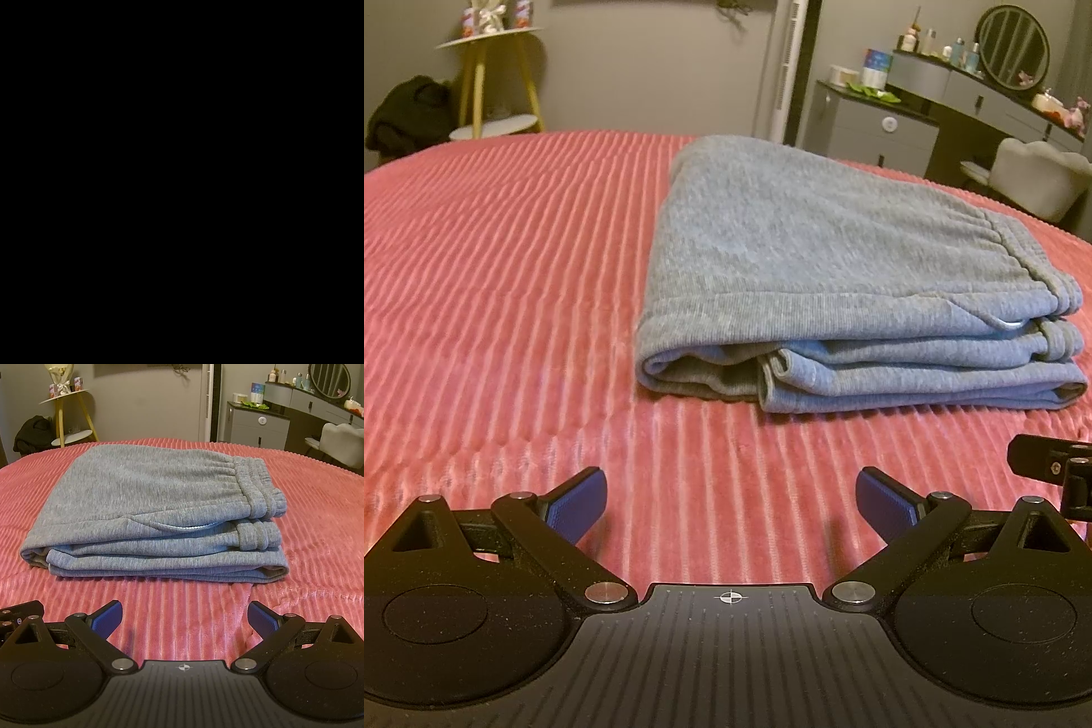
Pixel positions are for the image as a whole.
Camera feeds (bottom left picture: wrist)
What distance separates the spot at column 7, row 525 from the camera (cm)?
about 31.6 centimetres
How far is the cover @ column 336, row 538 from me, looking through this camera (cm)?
about 27.7 centimetres
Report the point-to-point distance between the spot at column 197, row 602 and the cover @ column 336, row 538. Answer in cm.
about 25.8 centimetres
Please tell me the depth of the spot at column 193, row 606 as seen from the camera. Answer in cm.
about 21.6 centimetres
